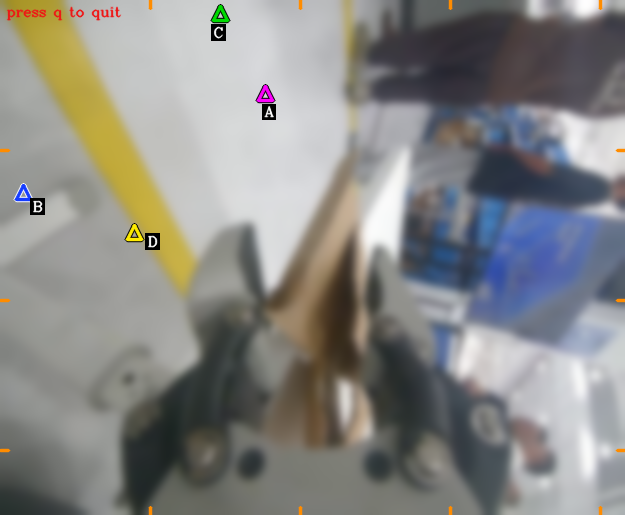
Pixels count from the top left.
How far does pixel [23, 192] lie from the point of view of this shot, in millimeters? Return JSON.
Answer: {"estimate_mm": 496}
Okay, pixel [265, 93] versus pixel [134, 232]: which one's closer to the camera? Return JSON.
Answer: {"estimate": "pixel [134, 232]"}
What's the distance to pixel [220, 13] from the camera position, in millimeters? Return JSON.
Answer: {"estimate_mm": 784}
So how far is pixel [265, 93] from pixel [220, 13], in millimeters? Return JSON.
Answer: {"estimate_mm": 283}
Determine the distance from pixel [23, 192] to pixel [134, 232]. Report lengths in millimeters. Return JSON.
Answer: {"estimate_mm": 231}
